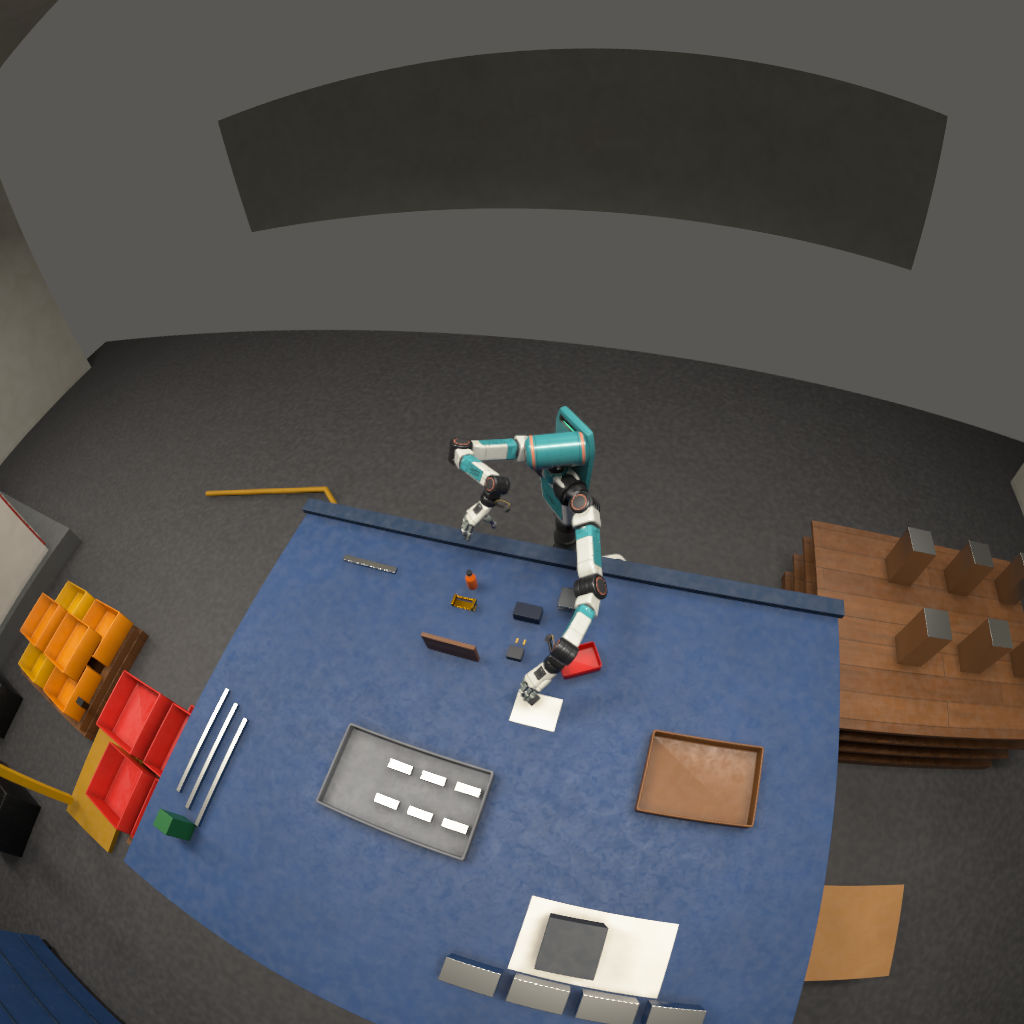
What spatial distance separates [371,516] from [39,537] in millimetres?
3965

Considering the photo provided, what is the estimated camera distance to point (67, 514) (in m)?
4.096

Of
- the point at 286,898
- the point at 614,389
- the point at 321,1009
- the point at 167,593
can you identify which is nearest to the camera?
the point at 286,898

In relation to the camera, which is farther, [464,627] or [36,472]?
[36,472]

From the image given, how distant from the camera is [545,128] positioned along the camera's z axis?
272.12 inches

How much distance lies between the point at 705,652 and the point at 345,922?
1.681m

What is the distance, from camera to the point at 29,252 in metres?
4.622

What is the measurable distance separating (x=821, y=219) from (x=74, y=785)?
11.579 m

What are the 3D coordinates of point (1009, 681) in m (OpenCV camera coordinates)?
(2.738, 0.933, 1.748)

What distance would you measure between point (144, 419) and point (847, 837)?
7528 millimetres

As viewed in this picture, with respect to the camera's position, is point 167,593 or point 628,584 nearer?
point 628,584

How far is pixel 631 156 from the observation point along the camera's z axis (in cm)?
690.7

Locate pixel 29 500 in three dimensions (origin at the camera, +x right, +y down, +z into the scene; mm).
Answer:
(-6020, -143, 4369)

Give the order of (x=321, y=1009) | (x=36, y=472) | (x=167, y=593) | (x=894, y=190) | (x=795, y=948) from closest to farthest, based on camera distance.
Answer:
1. (x=795, y=948)
2. (x=321, y=1009)
3. (x=167, y=593)
4. (x=36, y=472)
5. (x=894, y=190)

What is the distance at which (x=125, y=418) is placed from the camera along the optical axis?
5120 mm

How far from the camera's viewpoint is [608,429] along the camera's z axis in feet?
13.339

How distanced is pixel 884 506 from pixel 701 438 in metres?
1.636

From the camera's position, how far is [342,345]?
5389 millimetres

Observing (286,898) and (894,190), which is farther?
(894,190)

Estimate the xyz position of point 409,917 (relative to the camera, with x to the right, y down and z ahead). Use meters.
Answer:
(-0.342, 1.354, 1.310)

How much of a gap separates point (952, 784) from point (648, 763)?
232.8cm

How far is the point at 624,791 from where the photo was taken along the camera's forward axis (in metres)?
1.557

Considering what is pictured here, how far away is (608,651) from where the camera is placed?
191.4cm
